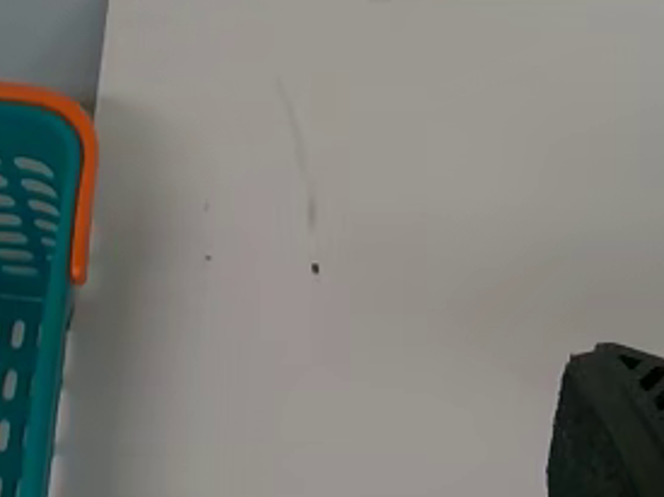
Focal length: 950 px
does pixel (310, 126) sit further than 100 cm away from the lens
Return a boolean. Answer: False
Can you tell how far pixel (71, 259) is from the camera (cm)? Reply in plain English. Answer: The depth is 42.5 cm.
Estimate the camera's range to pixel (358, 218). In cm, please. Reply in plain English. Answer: Depth: 52.2 cm.
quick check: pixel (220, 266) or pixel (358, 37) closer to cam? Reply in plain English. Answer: Pixel (220, 266), it seems.
